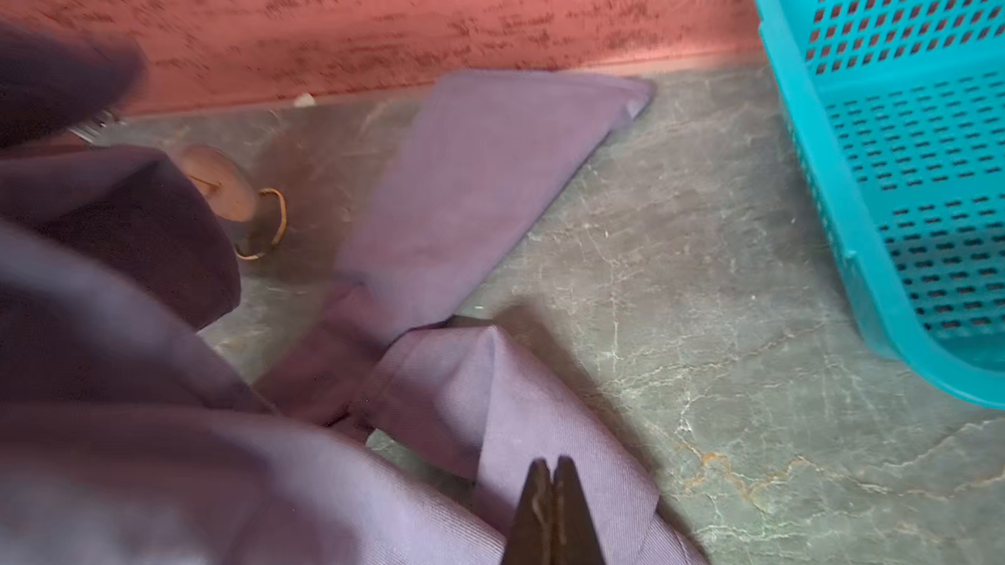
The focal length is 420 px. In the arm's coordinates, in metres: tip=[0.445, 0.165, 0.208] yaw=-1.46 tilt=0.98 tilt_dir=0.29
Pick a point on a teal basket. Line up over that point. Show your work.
Teal basket: pixel (960, 14)
Spot straight below the gripper: (617, 487)
Error right in the image ≈ 0.260 m
Error up in the image ≈ 0.265 m
Image right, in the arm's axes = (cos(yaw), sin(yaw)) = (cos(-1.46), sin(-1.46)) = (0.111, -0.994)
Image up, in the arm's axes = (-sin(yaw), cos(yaw)) = (0.994, 0.111)
Move = error right × image right + error up × image up = 0.260 × (0.111, -0.994) + 0.265 × (0.994, 0.111) = (0.292, -0.229) m
Target = tip + move = (0.445, 0.165) + (0.292, -0.229) = (0.737, -0.064) m
Length of the move = √(0.292² + (-0.229)²) = 0.371 m
Lined up before moving (within 0.02 m)? 0.371 ≥ 0.02, so no
